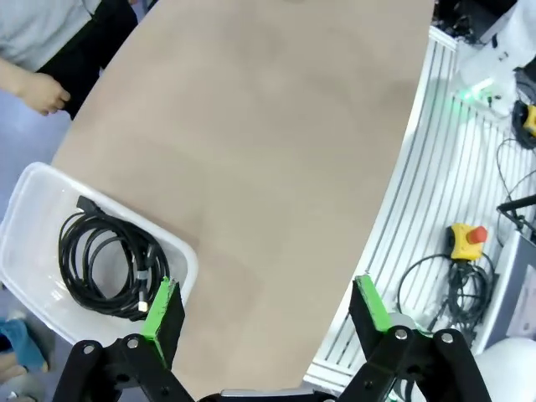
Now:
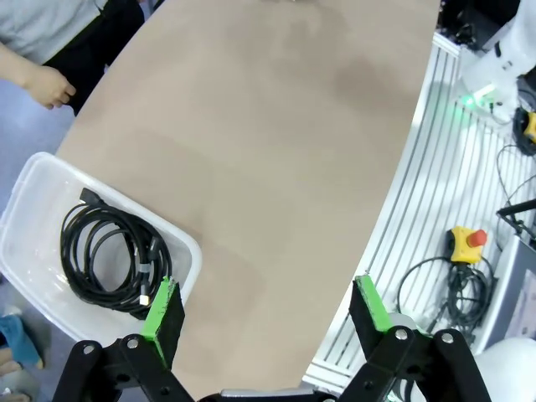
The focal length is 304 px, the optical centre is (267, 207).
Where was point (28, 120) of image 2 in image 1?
[26, 124]
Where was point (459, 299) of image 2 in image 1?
[460, 296]
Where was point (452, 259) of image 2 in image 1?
[452, 256]
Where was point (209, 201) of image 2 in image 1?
[205, 205]
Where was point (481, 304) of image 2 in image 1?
[482, 301]
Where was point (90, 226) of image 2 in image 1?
[87, 234]
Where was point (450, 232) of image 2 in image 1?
[449, 229]
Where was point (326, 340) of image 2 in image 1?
[326, 340]
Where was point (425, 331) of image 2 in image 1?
[426, 329]
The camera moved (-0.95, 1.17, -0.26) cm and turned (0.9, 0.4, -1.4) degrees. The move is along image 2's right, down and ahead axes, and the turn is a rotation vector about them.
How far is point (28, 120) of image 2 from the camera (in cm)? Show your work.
In image 1: (26, 124)
Lens distortion: too large to triangulate
Depth by eye: about 140.7 cm
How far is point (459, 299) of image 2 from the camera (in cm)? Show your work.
In image 1: (460, 296)
Lens distortion: too large to triangulate
Depth by eye: about 61.5 cm
